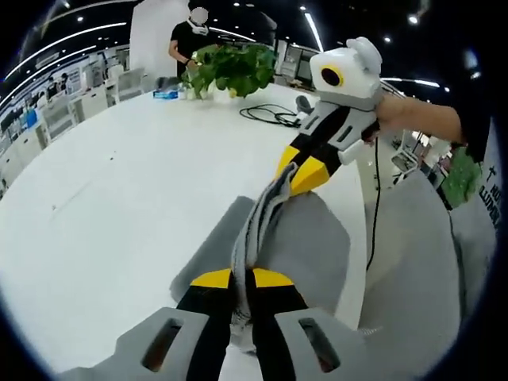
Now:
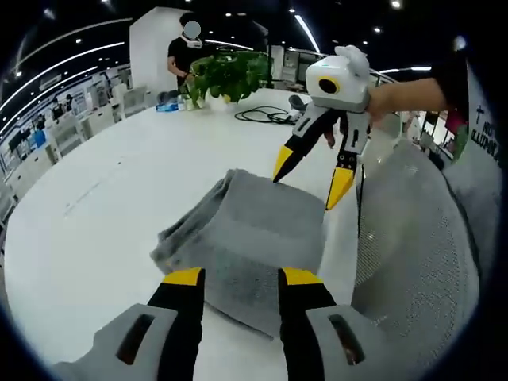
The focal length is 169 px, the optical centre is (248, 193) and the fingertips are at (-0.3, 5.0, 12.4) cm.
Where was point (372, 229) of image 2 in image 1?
[379, 250]
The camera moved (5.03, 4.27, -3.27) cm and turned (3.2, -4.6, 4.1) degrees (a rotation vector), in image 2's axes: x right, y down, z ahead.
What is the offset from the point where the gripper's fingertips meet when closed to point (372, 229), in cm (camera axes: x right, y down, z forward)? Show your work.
Same point in image 1: (379, 250)
Lens distortion: too large to triangulate
Depth ≈ 24.1 cm
Right of the camera ≈ 22.7 cm
Down from the camera ≈ 6.7 cm
From the fingertips = (right, down, depth) − fingertips = (22.7, 6.7, 24.1) − (-0.3, 5.0, 12.4) = (23.0, 1.7, 11.7) cm
Between the fingers? no
